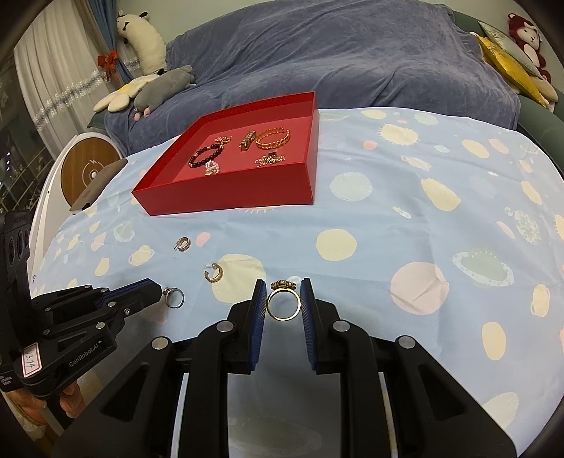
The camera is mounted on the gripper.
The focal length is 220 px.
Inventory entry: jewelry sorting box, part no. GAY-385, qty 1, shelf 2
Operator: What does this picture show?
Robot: A black gripper holds a ring over a pale blue dotted tablecloth, with a red box of jewelry behind it.
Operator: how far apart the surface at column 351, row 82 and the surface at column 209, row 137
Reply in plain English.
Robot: About 0.574 meters.
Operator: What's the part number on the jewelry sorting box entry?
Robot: GAY-385
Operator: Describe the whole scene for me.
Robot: A table covered in a light blue cloth with cream and pale spots has a red open box holding bracelets and other jewelry, plus a few small rings or hoops lying loose. Black gripper fingers hold a ring in the foreground, and a second black gripper reaches in from the left. Behind the table is a sofa with a grey-blue cover, some plush toys and a yellow cushion.
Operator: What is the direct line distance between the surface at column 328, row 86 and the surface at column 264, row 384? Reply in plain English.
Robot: I'd say 0.849 meters.
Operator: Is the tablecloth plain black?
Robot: No, it's pale blue with dots.
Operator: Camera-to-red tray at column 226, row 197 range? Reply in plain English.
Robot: Maybe 0.225 meters.
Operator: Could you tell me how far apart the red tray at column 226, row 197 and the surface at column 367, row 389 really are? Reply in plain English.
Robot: I'd say 0.213 meters.
